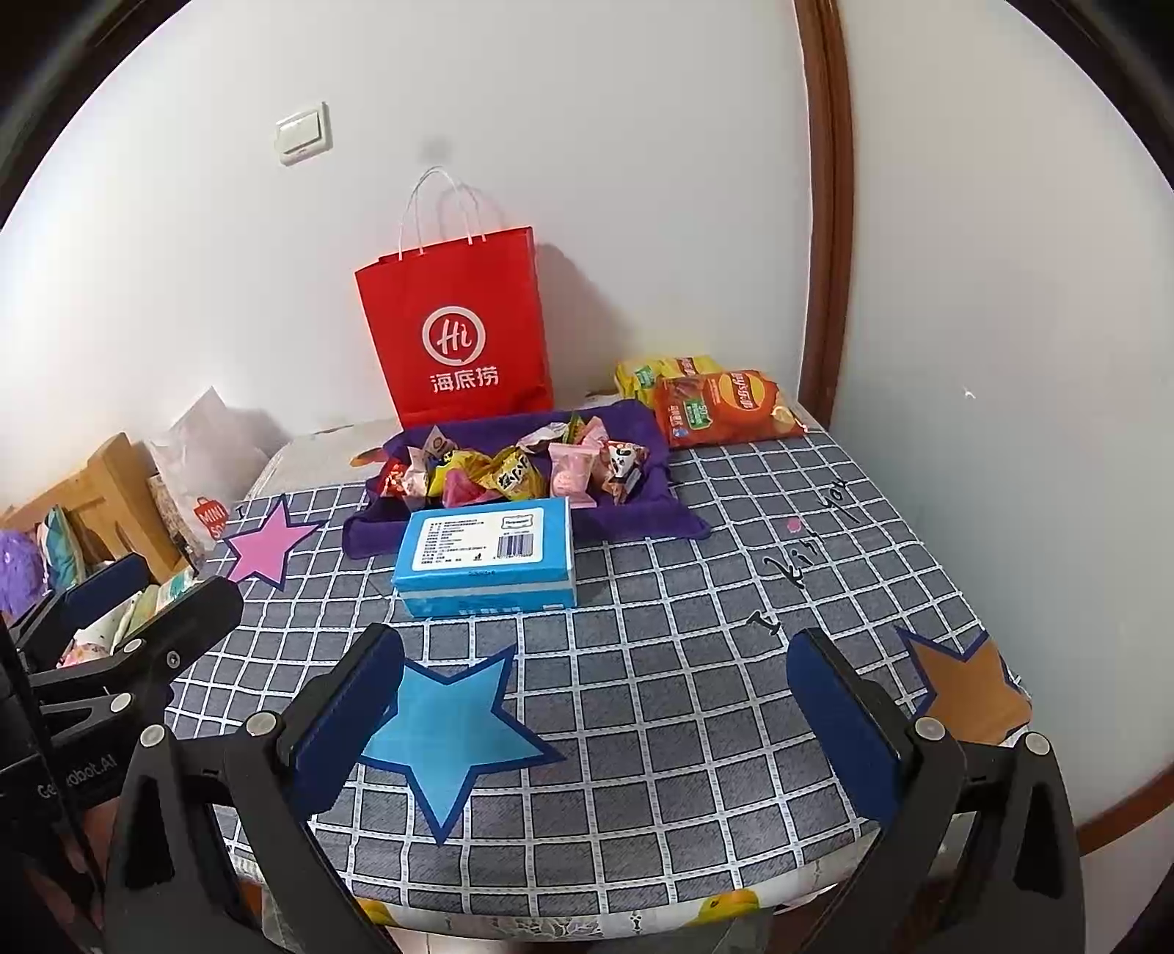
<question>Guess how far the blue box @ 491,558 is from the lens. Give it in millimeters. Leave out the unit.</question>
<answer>361</answer>
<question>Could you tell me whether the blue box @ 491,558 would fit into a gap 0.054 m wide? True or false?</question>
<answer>false</answer>
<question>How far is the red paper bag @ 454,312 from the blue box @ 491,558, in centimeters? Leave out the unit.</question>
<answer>33.3</answer>
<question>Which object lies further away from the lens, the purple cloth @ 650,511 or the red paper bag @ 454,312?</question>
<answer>red paper bag</answer>
